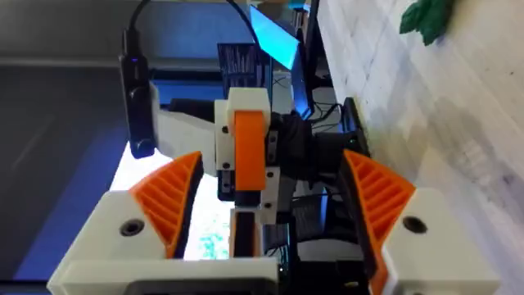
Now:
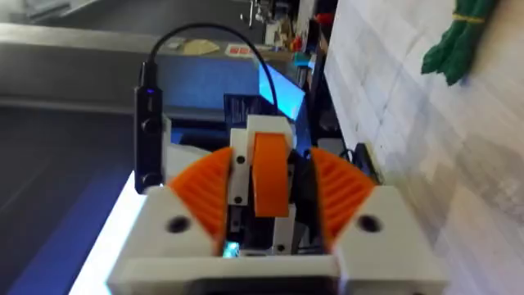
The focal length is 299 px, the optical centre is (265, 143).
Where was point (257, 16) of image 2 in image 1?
out of view
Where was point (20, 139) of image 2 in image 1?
[18, 100]
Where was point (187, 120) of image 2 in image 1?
[182, 71]
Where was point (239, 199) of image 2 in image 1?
[227, 165]
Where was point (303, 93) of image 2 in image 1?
[297, 42]
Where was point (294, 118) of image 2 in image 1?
[289, 68]
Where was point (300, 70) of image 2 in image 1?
[296, 13]
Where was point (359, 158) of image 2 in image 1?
[347, 112]
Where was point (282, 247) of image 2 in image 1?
[269, 204]
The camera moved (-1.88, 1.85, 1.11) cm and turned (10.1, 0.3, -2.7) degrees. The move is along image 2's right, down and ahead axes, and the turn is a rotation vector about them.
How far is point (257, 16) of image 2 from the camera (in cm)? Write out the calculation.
In image 1: out of view, so can't triangulate
Depth by eye ≈ 441.2 cm
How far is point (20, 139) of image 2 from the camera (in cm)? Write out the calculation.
In image 1: (18, 100)
Lens distortion: small
With the camera's turn undone = (18, 100) rotated by (-10.1, -0.3, 2.7) degrees = (20, 141)
Shift in y = 141 - 139 = 2 px, too small to triangulate
Depth by eye ≈ 308.8 cm
